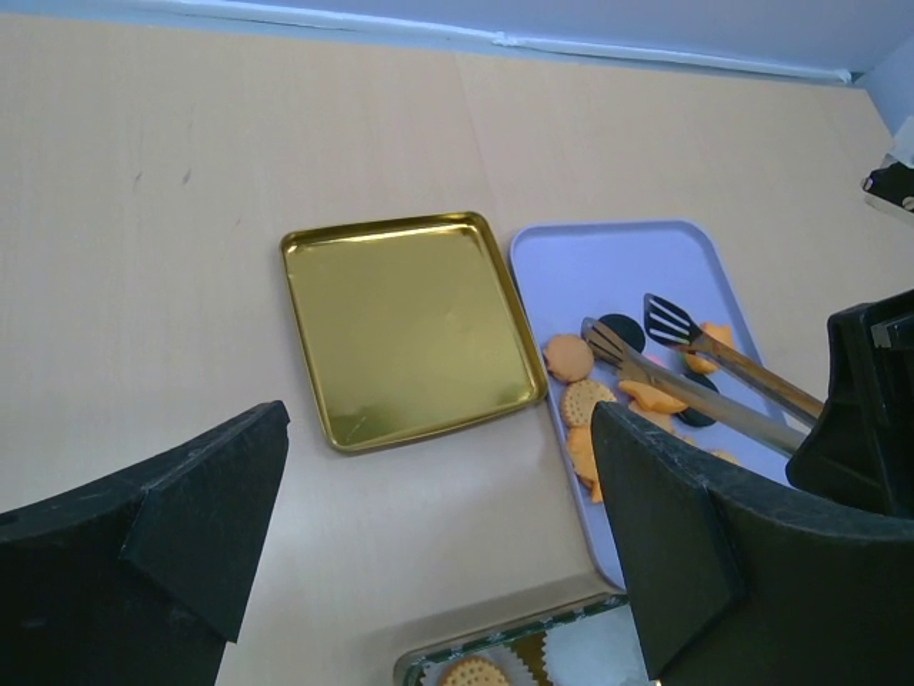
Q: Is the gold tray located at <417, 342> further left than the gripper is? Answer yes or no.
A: yes
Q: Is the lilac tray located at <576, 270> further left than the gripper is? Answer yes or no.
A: no
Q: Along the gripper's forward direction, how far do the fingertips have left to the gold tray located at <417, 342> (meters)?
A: roughly 0.194 m
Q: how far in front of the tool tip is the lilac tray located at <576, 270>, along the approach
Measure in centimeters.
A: roughly 28.7 cm
